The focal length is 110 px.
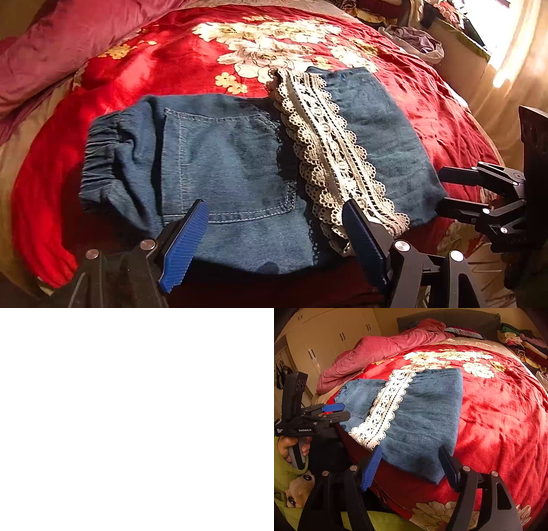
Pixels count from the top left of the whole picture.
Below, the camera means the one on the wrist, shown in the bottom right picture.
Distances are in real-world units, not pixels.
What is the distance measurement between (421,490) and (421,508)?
38 mm

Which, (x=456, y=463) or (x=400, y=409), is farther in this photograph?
(x=400, y=409)

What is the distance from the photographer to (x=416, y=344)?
26.48 inches

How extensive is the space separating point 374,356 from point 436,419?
589 mm

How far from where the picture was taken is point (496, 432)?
123mm

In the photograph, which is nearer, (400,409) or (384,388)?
(400,409)

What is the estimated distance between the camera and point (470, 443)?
12.8 centimetres

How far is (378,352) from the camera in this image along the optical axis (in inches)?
20.35

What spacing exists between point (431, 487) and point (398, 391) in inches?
7.31

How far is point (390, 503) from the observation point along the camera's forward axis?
0.158m

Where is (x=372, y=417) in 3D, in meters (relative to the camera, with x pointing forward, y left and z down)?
(0.193, 0.072, -0.006)

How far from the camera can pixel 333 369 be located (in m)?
0.459

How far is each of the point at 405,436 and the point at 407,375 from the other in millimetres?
154

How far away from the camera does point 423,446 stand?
0.140 m

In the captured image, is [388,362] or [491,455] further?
[388,362]

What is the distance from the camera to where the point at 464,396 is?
0.184 metres

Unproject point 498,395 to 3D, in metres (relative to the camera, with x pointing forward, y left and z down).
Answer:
(0.162, -0.191, -0.054)
